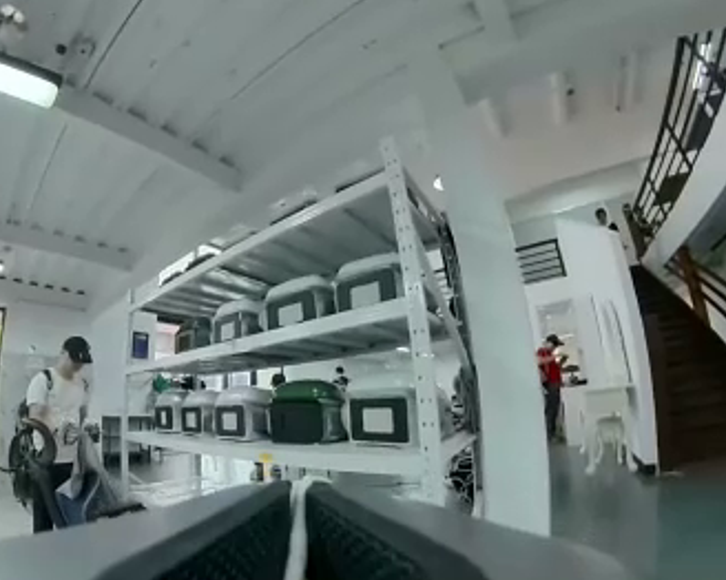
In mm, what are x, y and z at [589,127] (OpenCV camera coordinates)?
(4897, -3489, 6354)

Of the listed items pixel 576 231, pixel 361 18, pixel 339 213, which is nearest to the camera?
pixel 339 213

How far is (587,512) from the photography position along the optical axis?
5.651 ft

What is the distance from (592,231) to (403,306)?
3.516m

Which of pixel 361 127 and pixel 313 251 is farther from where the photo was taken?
pixel 361 127

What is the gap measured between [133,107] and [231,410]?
1846 mm

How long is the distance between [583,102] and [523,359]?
7.415 metres

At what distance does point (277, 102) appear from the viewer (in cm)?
184.7

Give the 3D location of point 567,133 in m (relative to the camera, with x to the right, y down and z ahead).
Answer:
(4.461, -3.373, 6.584)

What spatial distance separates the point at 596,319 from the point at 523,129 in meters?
4.744

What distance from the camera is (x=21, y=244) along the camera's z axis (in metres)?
2.211

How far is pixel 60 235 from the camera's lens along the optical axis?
101.35 inches

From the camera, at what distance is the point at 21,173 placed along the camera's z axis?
5.696 feet

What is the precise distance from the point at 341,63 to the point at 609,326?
3433 millimetres

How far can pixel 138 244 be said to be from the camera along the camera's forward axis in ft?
9.994

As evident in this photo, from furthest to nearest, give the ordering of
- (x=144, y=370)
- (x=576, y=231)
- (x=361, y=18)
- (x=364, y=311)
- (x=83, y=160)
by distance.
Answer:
1. (x=576, y=231)
2. (x=83, y=160)
3. (x=144, y=370)
4. (x=361, y=18)
5. (x=364, y=311)

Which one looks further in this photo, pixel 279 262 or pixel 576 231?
pixel 576 231

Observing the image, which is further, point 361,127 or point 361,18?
point 361,127

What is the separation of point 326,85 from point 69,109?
1435 mm

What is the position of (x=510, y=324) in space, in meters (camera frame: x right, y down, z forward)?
(0.542, 0.118, 1.201)

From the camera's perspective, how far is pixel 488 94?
1.649 metres

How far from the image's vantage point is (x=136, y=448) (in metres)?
4.091

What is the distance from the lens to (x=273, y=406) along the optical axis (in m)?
1.245
